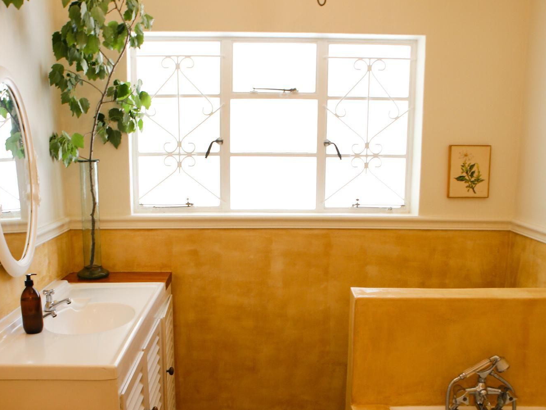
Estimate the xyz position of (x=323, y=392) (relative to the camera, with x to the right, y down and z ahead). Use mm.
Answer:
(299, 1109, 2758)

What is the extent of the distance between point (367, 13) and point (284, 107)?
2.16ft

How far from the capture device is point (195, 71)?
2.65 m

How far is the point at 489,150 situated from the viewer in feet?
8.76

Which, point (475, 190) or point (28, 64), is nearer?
point (28, 64)

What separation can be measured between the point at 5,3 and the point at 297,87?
4.91ft

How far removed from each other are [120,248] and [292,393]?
131cm

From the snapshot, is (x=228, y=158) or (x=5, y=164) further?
(x=228, y=158)

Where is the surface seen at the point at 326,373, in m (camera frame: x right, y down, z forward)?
(0.31, 0.99, 2.74)

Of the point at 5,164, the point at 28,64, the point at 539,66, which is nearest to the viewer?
the point at 5,164

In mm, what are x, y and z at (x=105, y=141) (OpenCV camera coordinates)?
(-879, -330, 2441)

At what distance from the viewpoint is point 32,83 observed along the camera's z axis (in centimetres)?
209

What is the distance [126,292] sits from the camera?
2181 millimetres

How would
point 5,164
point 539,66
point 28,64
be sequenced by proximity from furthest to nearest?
point 539,66 > point 28,64 > point 5,164

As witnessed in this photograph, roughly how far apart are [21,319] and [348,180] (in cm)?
183

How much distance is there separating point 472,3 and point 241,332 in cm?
220

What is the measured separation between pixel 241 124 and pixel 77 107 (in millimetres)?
895

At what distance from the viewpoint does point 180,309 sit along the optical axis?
2.64m

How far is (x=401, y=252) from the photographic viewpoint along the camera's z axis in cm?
269

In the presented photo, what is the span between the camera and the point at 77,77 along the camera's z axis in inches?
90.7

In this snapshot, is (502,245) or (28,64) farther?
(502,245)

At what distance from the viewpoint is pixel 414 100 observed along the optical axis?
107 inches

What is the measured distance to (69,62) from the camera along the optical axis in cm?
215
